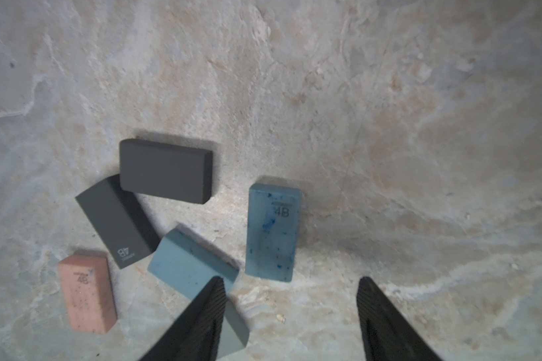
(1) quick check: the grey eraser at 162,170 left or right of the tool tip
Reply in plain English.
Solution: Going by the photo, left.
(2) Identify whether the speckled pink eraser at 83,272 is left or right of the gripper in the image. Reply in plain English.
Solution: Should be left.
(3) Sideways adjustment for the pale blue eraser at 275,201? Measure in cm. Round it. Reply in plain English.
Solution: Roughly 1 cm left.
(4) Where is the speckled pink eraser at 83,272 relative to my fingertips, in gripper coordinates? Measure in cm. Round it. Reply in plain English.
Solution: In the gripper's own frame, the offset from the fingertips to the speckled pink eraser at 83,272 is 12 cm left, 2 cm down and 2 cm forward.
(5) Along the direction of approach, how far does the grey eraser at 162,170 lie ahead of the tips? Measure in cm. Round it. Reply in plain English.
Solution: The grey eraser at 162,170: 3 cm.
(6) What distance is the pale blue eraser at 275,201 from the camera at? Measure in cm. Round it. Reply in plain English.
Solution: The pale blue eraser at 275,201 sits about 11 cm away.
